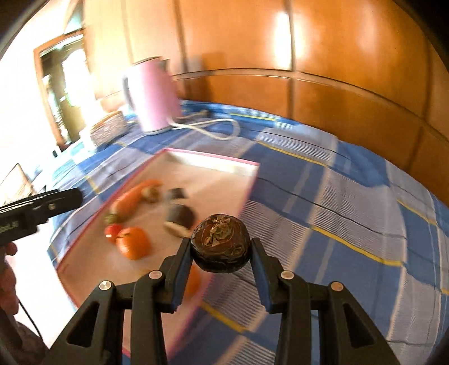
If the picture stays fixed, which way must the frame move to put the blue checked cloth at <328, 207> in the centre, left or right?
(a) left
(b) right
(b)
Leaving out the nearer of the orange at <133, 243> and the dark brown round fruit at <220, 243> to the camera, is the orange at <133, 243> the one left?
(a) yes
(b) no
(a)
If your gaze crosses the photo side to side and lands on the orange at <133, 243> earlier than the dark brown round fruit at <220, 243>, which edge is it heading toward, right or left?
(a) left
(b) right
(b)
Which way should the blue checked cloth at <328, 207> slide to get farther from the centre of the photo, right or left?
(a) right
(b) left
(a)
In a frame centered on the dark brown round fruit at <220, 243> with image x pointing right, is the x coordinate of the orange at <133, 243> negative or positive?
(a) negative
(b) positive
(a)
